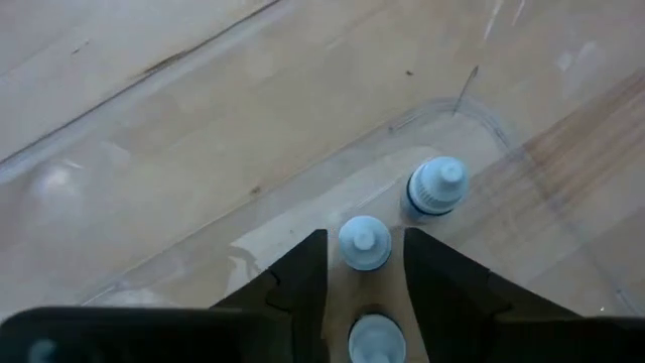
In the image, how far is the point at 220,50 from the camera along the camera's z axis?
17.0 centimetres

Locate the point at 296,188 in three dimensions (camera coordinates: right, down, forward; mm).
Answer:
(-13, 1, 151)

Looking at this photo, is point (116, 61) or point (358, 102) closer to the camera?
point (358, 102)

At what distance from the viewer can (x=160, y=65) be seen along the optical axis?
0.565ft

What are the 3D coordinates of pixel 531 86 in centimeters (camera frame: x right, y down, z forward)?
(9.4, -4.5, 14.8)

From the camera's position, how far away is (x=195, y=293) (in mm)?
147

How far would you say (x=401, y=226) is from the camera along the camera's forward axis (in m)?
0.142

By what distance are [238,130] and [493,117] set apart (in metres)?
0.119

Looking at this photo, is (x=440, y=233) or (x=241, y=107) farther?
(x=241, y=107)

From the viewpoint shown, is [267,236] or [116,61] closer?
[267,236]

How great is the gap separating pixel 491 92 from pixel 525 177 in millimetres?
42

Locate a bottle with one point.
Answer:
(364, 243)

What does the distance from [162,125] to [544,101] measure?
0.183 metres

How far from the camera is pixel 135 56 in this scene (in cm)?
17.5

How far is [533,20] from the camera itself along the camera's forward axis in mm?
153

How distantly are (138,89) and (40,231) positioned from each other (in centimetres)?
8.6

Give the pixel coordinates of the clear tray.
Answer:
(474, 106)

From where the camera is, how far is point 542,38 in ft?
0.496

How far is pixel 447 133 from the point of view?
14.8 cm
